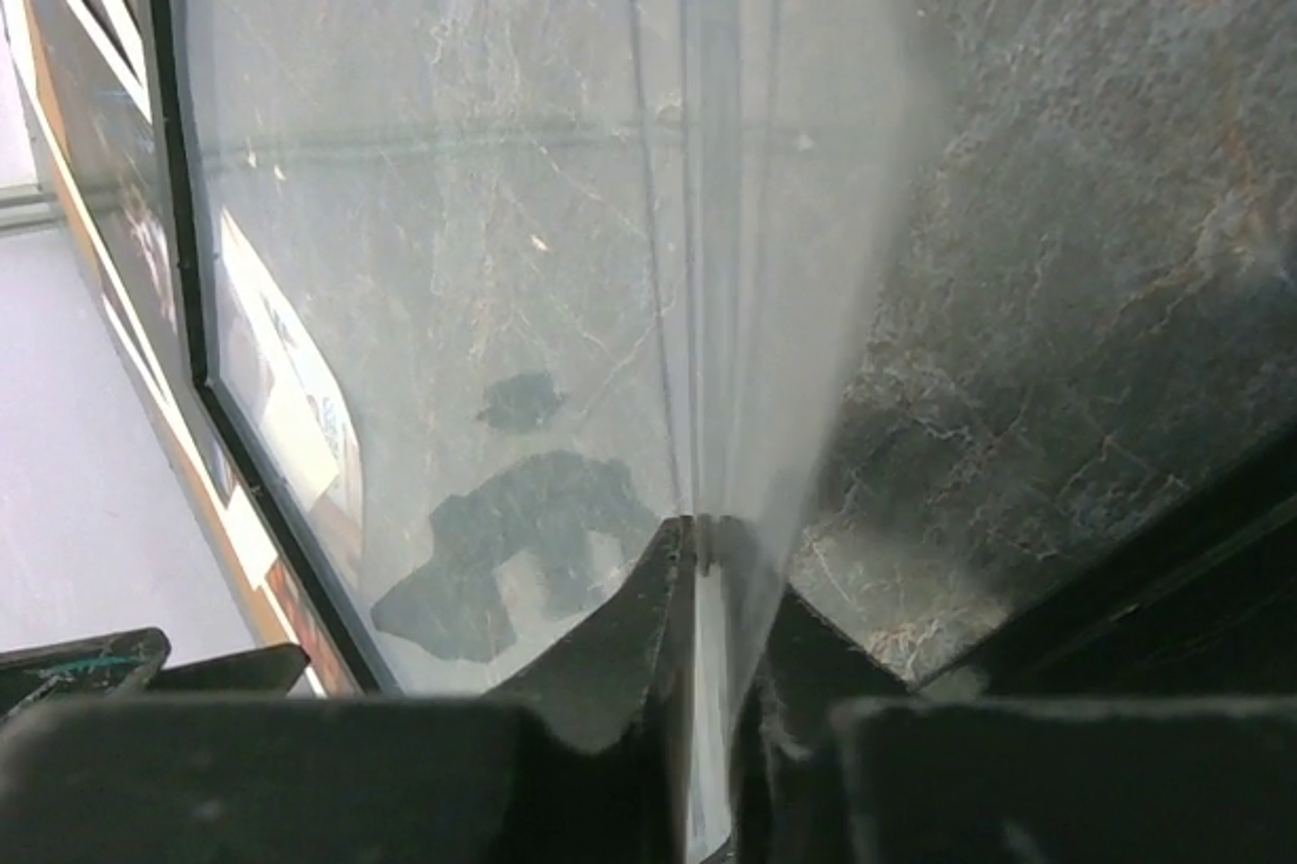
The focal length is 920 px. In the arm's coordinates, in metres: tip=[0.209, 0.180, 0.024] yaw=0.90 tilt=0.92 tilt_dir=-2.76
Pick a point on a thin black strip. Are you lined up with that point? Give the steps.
Thin black strip: at (197, 284)
Where the gripper would land if lowered straight down: (779, 501)
Gap right in the image ≈ -0.366 m
Gap up in the image ≈ -0.049 m, after correcting for the viewing angle (in raw pixels, the point is above the landing spot)
Image right, in the arm's axes = (cos(yaw), sin(yaw)) = (cos(0.90), sin(0.90)) = (0.622, 0.783)
Image up, in the arm's axes = (-sin(yaw), cos(yaw)) = (-0.783, 0.622)
Move = gap right * image right + gap up * image up = -0.366 * (0.622, 0.783) + (-0.049) * (-0.783, 0.622) = (-0.189, -0.317) m
Goal = tip + move = (0.209, 0.180) + (-0.189, -0.317) = (0.020, -0.137) m
Length of the move = sqrt((-0.189)^2 + (-0.317)^2) = 0.369 m
Lined up (within 0.02 m)? 0.369 >= 0.02, so no
